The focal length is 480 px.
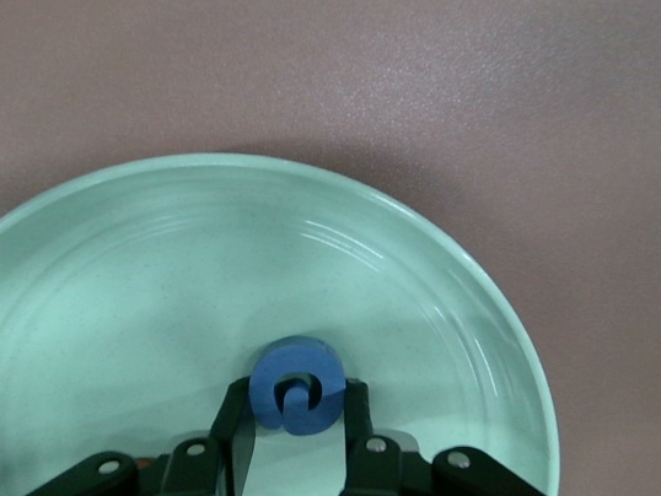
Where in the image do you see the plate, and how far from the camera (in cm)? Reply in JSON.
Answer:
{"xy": [118, 271], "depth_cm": 14.7}

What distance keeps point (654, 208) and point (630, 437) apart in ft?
0.271

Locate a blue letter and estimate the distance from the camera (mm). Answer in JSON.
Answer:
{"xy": [295, 384], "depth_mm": 149}

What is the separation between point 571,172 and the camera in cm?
15.2

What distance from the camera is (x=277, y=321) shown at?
0.503 feet

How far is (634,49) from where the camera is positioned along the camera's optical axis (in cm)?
14.5

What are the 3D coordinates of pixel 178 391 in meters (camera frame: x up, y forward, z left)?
(-0.047, 0.157, 0.050)

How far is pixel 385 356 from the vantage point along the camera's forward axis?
15.6 centimetres

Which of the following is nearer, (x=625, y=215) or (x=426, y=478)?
(x=426, y=478)

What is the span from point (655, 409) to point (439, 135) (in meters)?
0.125

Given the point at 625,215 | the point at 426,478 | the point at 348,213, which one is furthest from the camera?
the point at 625,215

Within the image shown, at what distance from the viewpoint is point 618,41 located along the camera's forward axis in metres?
0.144

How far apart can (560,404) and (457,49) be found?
12.5 centimetres

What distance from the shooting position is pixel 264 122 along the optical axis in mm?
146

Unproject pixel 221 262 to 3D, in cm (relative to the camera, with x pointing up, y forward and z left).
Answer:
(-0.4, 14.8, 3.4)

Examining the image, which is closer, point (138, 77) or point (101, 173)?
point (101, 173)

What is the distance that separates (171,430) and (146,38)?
0.412 feet

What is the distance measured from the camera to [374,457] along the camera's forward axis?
0.372ft

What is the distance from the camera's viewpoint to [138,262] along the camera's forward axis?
0.147 metres
